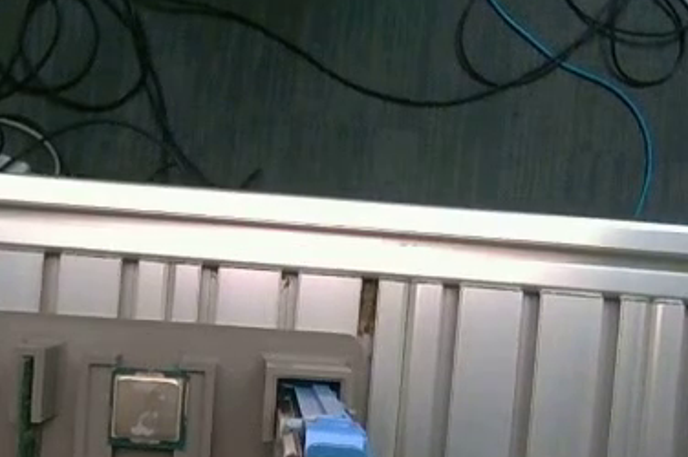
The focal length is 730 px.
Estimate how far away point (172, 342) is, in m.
0.350
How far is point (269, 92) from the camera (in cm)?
118.7
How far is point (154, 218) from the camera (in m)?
0.361
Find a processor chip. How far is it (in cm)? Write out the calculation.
Position in the image: (145, 399)
Opposite edges: (146, 446), (149, 371)
Apparent size = sqrt((149 - 146)^2 + (446 - 371)^2) = 75 px
True size ≈ 3.6 cm
Distance from the camera = focal length * true size / apparent size = 730 * 3.6 / 75 = 35.0 cm
